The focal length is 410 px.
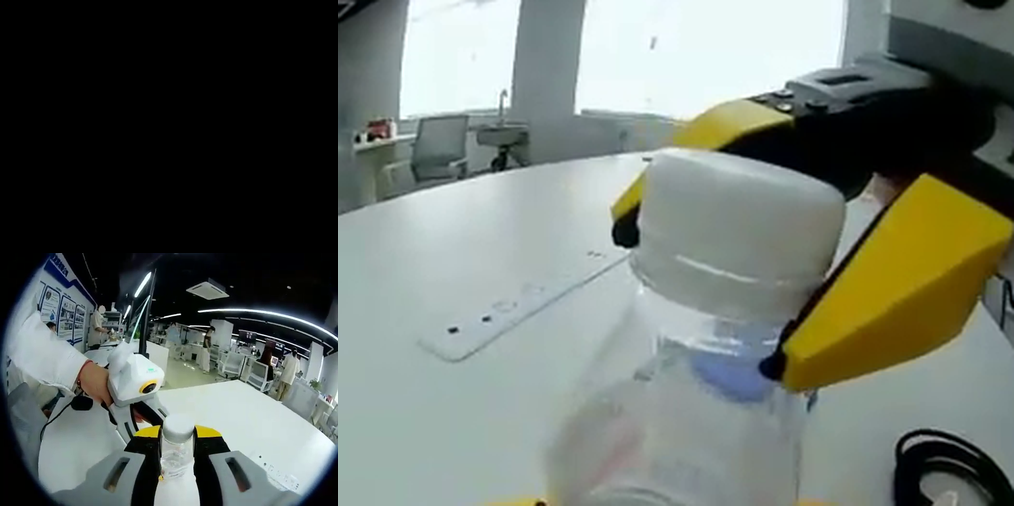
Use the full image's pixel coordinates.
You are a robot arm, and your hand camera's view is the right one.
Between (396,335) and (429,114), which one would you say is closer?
(396,335)

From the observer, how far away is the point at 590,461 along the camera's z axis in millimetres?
70

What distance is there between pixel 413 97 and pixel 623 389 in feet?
14.91

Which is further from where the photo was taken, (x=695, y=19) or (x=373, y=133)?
(x=373, y=133)

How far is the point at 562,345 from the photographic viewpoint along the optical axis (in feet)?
1.02

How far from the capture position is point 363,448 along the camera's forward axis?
169mm

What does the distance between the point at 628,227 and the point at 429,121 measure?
3183 mm

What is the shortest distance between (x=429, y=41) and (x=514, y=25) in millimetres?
1148

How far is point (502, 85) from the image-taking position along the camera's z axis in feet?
9.86

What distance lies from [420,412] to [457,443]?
42 mm

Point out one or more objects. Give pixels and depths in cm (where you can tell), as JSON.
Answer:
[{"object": "coiled black cable", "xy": [955, 462]}, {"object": "clear plastic bottle", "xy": [673, 483]}, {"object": "white power strip", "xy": [518, 310], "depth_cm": 35.3}, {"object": "white cap", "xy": [739, 224], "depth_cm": 5.3}]

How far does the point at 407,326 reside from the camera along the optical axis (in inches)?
11.80

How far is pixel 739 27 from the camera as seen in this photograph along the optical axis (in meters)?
2.29

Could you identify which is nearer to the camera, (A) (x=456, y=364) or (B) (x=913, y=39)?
(B) (x=913, y=39)

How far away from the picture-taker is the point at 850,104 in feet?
0.32

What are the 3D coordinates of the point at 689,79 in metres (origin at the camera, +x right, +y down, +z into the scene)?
(0.097, -1.143, 2.496)

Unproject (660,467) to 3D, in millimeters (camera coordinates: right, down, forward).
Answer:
(-2, 38, 65)

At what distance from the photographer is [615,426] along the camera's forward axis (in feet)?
0.22
